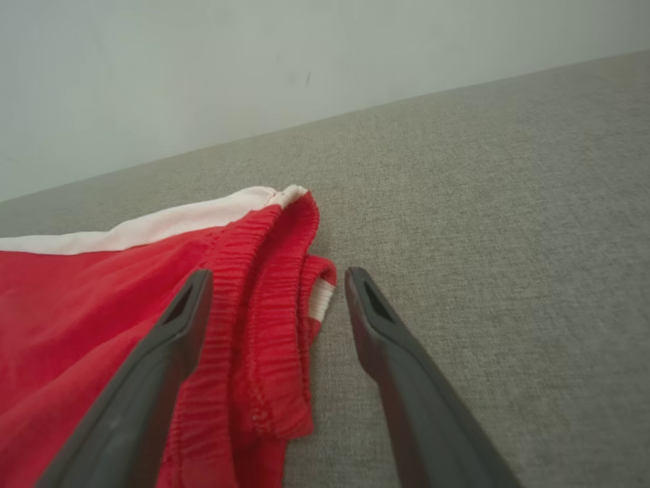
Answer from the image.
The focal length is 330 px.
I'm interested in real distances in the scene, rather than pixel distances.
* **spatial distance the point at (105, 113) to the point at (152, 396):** 57.7 cm
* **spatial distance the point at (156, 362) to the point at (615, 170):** 21.6 cm
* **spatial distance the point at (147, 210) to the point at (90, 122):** 37.9 cm
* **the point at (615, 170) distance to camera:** 17.3 cm
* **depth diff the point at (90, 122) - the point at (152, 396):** 44.0 cm
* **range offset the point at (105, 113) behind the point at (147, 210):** 23.8 cm
